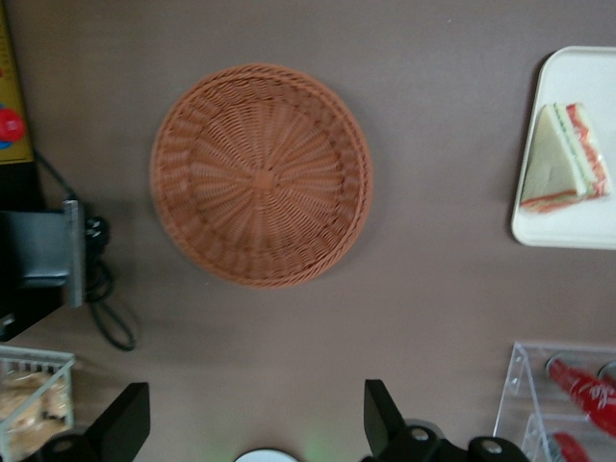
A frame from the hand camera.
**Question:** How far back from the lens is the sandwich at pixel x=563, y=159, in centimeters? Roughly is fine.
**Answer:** 46 centimeters

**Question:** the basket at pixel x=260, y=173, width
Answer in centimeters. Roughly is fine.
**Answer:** 29 centimeters

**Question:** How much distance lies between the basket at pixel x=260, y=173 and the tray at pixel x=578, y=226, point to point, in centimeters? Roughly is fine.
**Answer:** 47 centimeters

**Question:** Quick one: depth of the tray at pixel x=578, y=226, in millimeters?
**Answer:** 546 millimeters

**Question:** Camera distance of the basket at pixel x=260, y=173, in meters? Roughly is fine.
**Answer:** 0.53 meters

